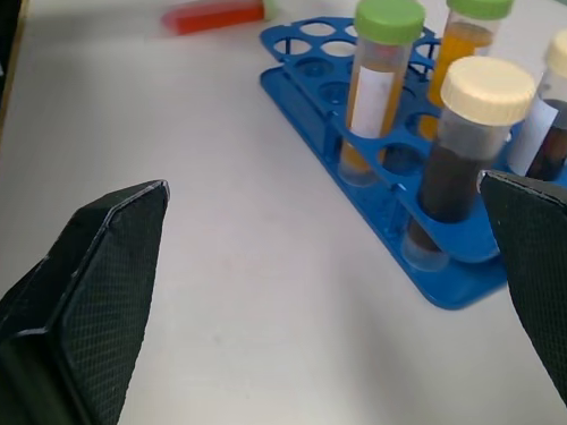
Question: If I drag the green cap @ (388,18) straight toward the cream cap @ (487,90), which way does it move in the image, left or right?
Answer: right

Question: If x-coordinates increased from the right edge toward the left edge, would the green cap @ (388,18) have a higher x-coordinate than the cream cap @ (487,90)?
Answer: yes

Question: If the photo were read like a map with north at the top, which of the green cap @ (388,18) or the cream cap @ (487,90) would be further south?
Answer: the cream cap

Question: With pixel rows counted downward from the top edge, which has the larger row number, the cream cap @ (487,90) or the green cap @ (388,18)?
Answer: the cream cap

